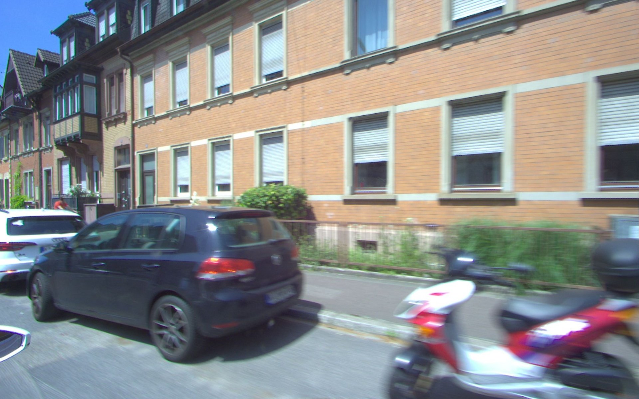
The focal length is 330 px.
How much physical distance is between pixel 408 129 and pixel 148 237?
5.74m

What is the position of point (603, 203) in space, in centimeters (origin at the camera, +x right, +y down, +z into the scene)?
(478, -3, 551)

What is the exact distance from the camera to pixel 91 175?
17334 mm

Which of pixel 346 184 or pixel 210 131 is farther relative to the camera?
pixel 210 131

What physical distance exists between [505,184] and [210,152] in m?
9.20

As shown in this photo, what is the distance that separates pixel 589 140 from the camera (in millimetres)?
5569

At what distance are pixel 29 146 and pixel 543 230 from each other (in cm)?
3029

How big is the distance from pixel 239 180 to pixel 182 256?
769 cm

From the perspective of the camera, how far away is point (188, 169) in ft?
41.3

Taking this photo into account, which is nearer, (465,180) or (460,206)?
(460,206)

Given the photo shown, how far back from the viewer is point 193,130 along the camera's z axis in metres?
12.1

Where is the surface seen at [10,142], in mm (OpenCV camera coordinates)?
(-24153, -4728, 25466)

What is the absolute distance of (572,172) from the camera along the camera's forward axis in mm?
5745

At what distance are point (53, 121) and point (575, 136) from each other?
2591 centimetres

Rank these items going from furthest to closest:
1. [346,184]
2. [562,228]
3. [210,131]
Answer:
[210,131] > [346,184] > [562,228]

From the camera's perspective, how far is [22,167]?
2374cm

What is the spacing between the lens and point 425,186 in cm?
718

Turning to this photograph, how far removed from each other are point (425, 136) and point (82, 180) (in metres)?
19.2

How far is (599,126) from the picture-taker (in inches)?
219

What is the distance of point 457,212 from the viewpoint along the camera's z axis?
683 centimetres

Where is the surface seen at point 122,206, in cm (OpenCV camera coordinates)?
(-951, 5, 1571)

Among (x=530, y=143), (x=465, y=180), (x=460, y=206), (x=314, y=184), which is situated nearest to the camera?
(x=530, y=143)

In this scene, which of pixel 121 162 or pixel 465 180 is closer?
pixel 465 180
